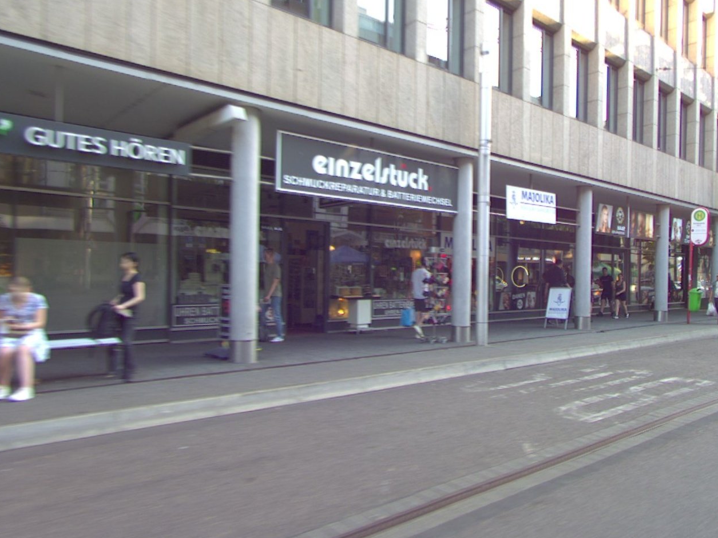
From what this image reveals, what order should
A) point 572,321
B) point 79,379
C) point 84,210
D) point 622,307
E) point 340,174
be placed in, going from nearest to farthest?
point 79,379, point 340,174, point 84,210, point 572,321, point 622,307

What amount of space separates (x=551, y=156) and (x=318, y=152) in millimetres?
6495

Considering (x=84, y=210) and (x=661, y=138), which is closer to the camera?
(x=84, y=210)

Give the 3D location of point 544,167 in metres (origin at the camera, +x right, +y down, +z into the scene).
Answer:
(4.45, -2.35, 13.38)

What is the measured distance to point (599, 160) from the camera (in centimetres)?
1486

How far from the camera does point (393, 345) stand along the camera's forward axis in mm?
11222

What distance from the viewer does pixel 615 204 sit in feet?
53.0

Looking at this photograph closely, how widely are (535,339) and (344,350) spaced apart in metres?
4.41

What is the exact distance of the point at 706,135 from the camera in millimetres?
20427

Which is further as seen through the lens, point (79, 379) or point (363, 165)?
point (363, 165)

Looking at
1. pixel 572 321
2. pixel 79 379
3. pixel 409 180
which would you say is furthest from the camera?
pixel 572 321

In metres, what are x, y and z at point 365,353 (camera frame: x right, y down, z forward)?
(0.13, 1.43, 10.01)

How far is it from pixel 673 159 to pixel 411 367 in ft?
47.0

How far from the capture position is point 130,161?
25.8ft

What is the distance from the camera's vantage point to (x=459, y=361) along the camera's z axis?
8.61m

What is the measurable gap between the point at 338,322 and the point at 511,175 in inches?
224

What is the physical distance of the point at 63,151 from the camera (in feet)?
24.0

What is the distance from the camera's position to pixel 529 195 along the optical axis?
1358 centimetres

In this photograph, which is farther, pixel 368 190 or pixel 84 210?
pixel 84 210

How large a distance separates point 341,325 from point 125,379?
702 cm

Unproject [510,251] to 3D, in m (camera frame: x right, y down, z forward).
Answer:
(6.26, -0.70, 23.21)

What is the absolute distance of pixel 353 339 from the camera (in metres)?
12.1

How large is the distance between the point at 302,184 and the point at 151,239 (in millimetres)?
3608
